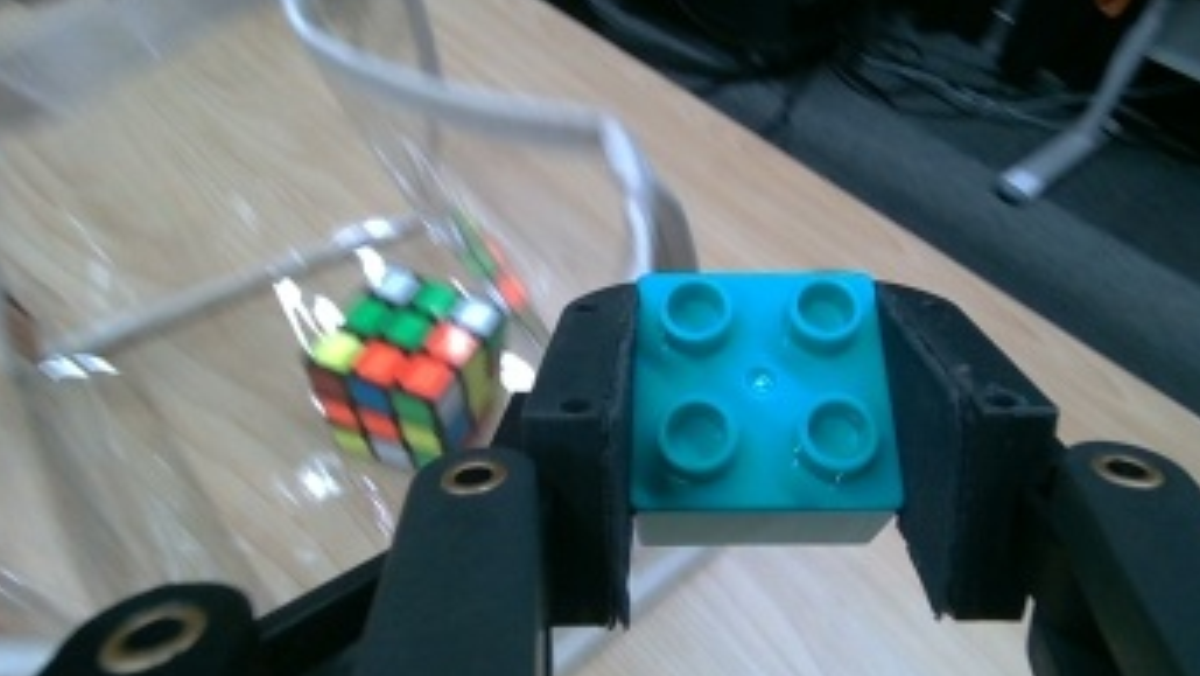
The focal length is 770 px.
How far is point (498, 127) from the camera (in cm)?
16.6
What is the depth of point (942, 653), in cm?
29.9
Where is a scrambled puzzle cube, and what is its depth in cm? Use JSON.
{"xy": [400, 369], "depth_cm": 28.4}
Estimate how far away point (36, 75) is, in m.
0.222
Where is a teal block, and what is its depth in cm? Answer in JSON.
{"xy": [760, 415], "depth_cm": 9.2}
